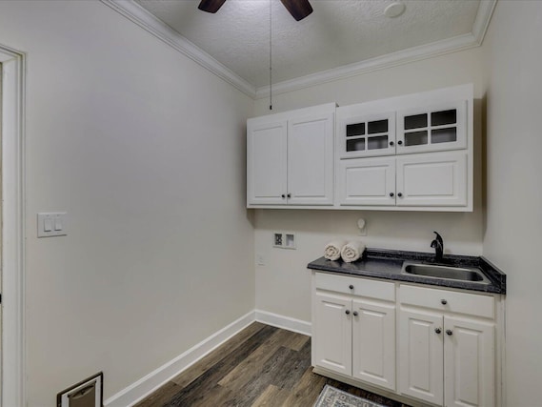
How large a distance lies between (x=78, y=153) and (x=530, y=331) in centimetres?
240

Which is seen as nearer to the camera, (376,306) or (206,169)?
(376,306)

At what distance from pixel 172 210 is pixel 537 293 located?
2.14 metres

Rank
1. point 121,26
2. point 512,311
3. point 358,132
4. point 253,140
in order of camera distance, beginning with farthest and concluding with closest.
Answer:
point 253,140, point 358,132, point 121,26, point 512,311

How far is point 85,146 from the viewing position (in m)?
1.56

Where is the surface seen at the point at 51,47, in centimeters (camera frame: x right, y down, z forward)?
(-114, -81, 142)

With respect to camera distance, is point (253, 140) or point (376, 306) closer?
point (376, 306)

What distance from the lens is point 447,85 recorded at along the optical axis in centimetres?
214

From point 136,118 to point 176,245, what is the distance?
965mm

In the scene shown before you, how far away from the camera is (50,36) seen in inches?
55.7

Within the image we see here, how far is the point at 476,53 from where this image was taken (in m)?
2.04

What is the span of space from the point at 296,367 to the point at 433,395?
3.20 ft

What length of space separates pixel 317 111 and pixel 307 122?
13 cm

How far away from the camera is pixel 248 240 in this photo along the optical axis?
2967 mm

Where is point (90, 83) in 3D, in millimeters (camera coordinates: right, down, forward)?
(-1043, -695, 1576)

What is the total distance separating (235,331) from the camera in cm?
275

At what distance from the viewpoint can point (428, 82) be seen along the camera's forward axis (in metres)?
2.22

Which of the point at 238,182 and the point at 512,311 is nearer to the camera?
the point at 512,311

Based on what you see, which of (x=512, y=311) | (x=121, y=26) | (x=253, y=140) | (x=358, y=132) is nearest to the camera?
(x=512, y=311)

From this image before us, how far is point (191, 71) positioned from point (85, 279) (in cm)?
175

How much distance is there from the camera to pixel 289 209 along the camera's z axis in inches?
110

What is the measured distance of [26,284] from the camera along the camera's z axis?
4.41 ft

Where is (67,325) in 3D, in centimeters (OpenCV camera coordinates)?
(-111, 67, 150)
